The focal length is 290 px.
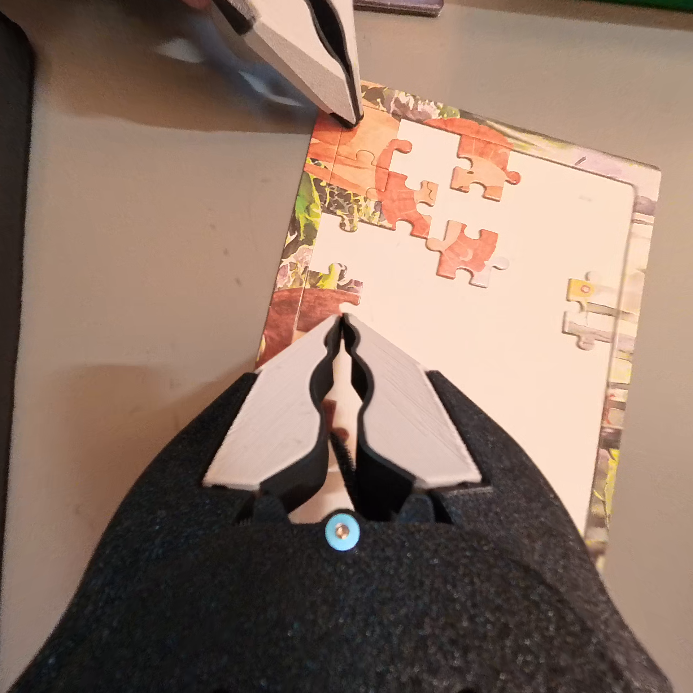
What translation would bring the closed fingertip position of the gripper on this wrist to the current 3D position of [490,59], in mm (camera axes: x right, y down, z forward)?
(90, -163, 28)

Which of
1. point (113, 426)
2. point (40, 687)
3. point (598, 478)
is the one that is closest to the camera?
point (40, 687)

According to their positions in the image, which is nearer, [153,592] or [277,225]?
[153,592]

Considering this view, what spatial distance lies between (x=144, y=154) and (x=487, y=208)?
19.6 cm

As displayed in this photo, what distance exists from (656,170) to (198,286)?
29.2 centimetres

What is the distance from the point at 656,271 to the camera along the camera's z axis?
183 millimetres

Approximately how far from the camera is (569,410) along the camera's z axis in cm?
17.2

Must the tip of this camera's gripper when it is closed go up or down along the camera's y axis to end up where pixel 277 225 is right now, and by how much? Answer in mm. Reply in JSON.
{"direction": "up", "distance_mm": 53}

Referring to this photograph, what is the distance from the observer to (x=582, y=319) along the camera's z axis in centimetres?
17.6

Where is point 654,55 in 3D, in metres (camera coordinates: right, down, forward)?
(0.203, -0.192, 0.192)

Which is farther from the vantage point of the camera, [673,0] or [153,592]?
[673,0]

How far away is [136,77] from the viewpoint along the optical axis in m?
0.159

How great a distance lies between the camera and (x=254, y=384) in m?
0.090

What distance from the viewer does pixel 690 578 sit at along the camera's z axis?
0.172 meters

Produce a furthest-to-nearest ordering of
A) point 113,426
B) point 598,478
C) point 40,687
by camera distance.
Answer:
point 598,478 > point 113,426 > point 40,687

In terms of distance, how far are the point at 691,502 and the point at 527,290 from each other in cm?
16.2

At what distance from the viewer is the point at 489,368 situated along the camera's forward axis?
169 mm

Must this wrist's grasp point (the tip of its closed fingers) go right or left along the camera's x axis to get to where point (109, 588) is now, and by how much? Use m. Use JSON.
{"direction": "left", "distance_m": 0.038}

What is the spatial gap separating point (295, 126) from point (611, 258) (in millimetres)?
207

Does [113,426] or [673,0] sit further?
[673,0]

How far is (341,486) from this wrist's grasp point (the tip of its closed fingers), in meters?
0.091

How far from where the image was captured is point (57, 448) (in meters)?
0.144

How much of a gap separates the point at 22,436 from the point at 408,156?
0.252 m

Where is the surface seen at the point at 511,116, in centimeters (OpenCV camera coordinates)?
(10.2, -14.2, 18.0)

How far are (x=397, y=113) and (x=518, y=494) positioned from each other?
0.667ft

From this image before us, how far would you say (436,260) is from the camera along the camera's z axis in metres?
0.171

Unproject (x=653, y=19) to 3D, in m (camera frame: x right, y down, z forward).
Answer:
(0.204, -0.217, 0.193)
